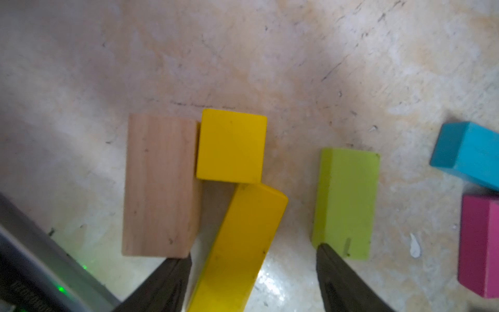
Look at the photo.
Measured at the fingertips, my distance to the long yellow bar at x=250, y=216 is 1.9 cm.
